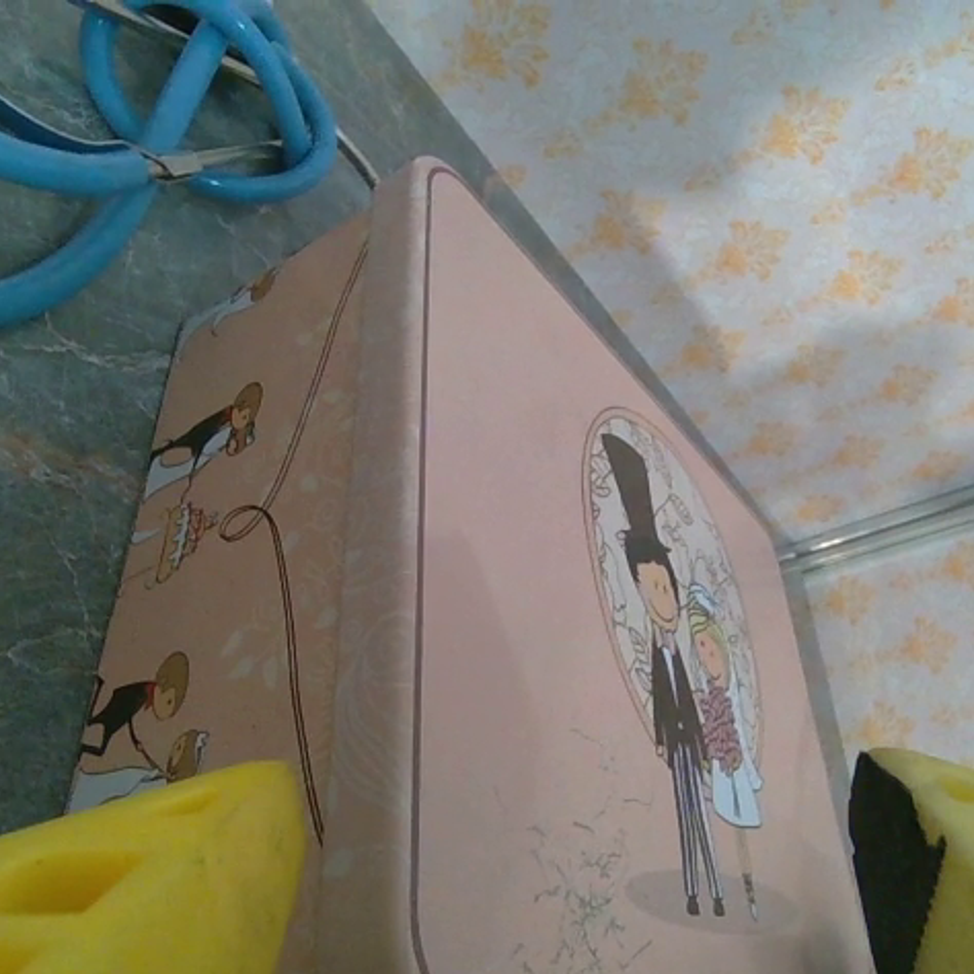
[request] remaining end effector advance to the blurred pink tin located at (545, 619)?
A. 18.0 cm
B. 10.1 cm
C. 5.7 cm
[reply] C
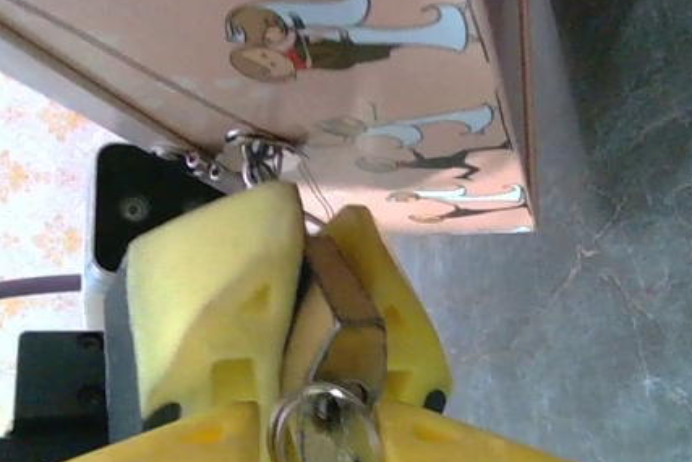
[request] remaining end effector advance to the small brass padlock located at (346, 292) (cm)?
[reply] 1.0 cm
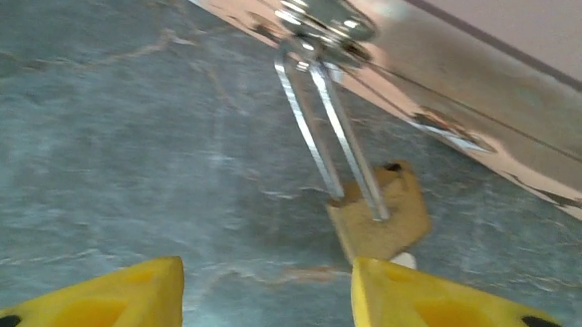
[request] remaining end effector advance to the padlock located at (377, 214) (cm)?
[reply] 2.8 cm
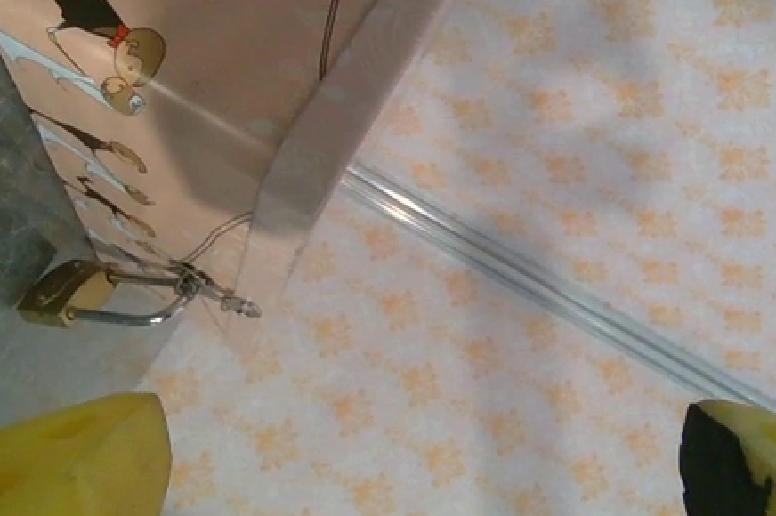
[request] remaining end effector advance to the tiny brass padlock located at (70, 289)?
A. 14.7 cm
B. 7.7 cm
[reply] A
